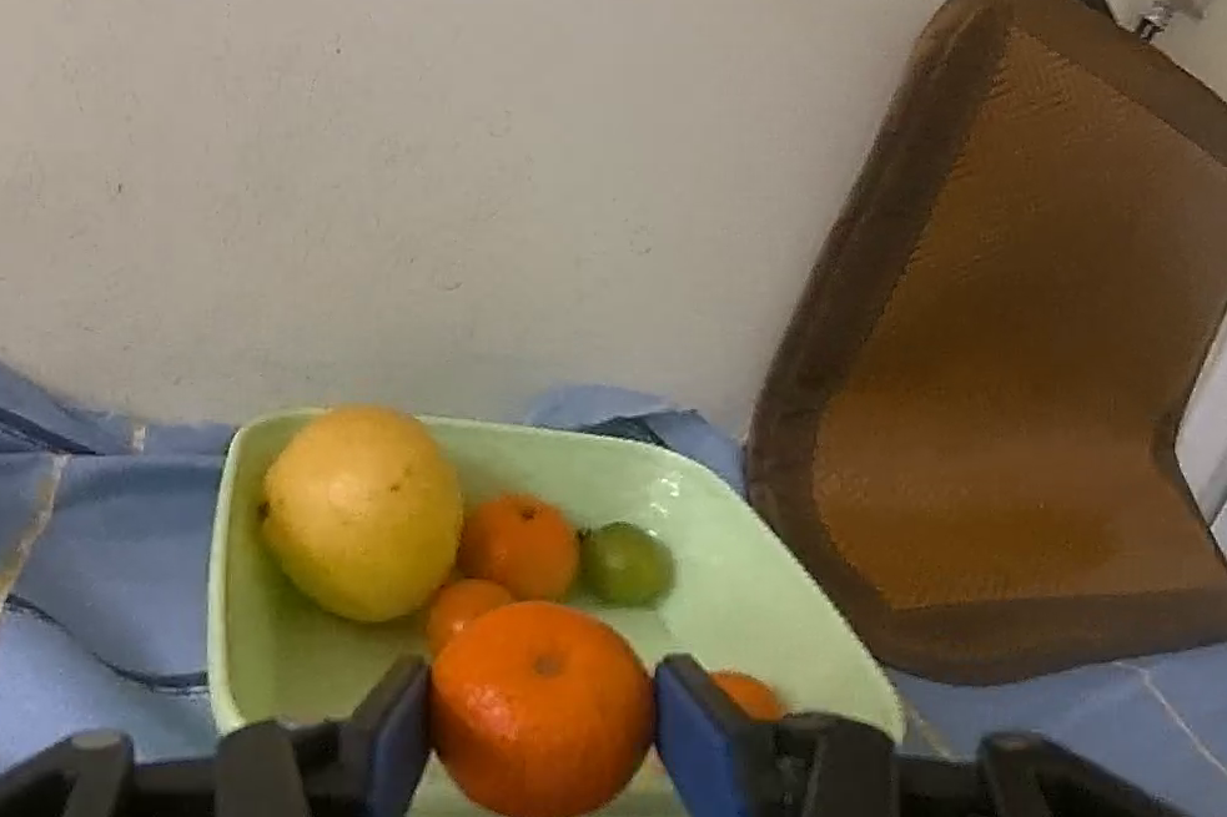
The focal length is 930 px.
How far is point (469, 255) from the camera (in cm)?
34.4
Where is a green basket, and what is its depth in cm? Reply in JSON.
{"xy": [744, 609], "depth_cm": 30.4}
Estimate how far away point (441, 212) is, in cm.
33.0
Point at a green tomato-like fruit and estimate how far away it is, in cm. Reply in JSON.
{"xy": [627, 564], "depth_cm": 32.7}
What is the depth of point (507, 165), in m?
0.328
